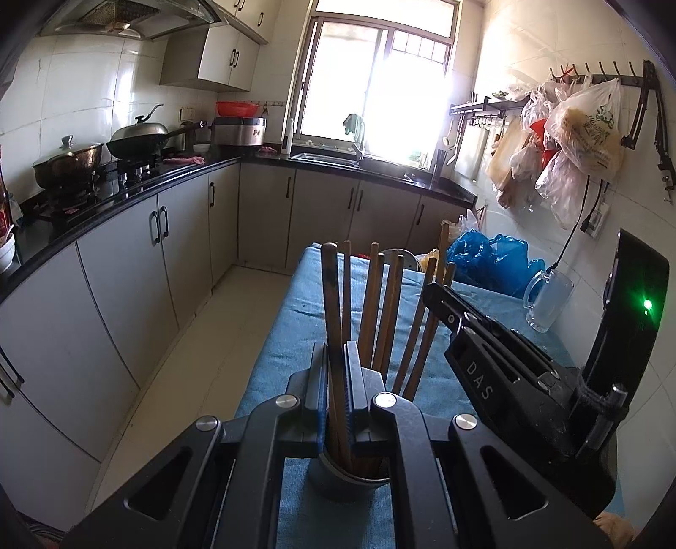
From the camera's point of view, which is nearer: the spot at pixel 245,216 or the spot at pixel 257,335? Tell me briefly.

The nearer one is the spot at pixel 257,335.

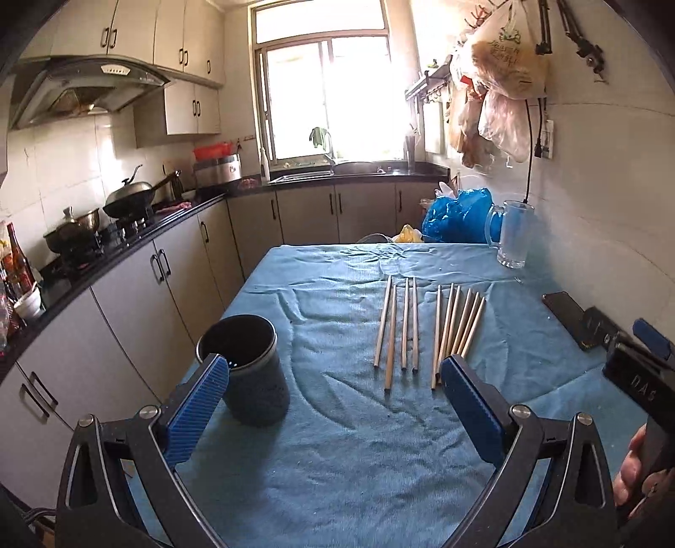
From the camera's point of view, which is nearer: the spot at pixel 483,226 or the spot at pixel 478,349? Tell me briefly.

The nearer one is the spot at pixel 478,349.

